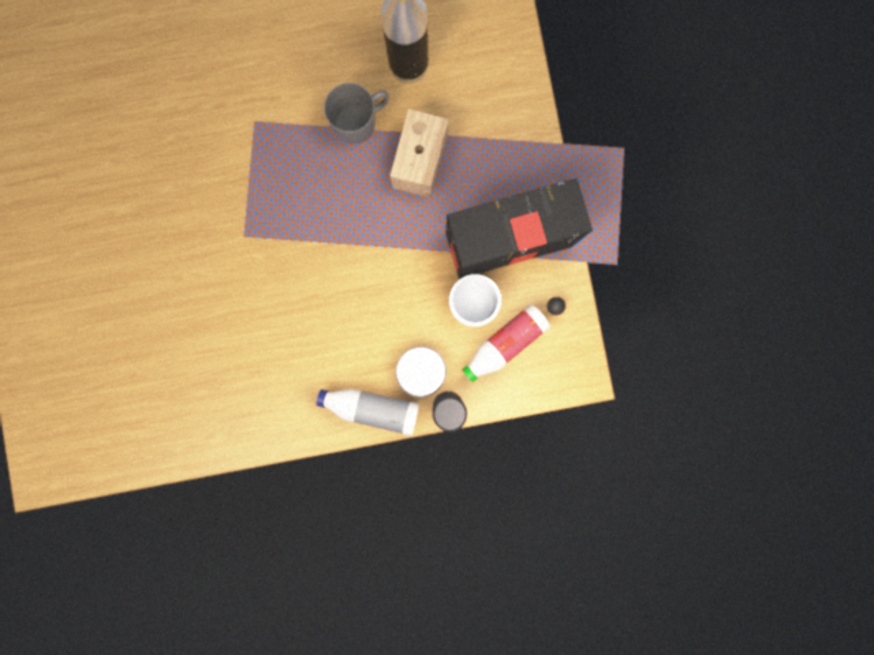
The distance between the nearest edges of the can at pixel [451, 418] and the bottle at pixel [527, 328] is 30 mm.
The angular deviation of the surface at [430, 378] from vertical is 90 degrees.
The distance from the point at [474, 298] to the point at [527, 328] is 111 mm.
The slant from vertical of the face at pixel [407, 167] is 90 degrees.
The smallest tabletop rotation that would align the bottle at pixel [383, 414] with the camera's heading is 78 degrees.
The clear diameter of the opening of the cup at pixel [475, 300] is 75 mm.
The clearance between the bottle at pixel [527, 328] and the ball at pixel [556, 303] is 19 mm.
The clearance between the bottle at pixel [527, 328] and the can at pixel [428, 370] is 25 mm.
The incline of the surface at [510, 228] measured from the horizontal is 0 degrees.
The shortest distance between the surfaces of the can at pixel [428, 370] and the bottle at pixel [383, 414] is 11 mm.
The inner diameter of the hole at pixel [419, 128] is 24 mm.
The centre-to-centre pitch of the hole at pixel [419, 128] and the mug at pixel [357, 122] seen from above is 119 mm.
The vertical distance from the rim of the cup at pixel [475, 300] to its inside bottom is 59 mm.
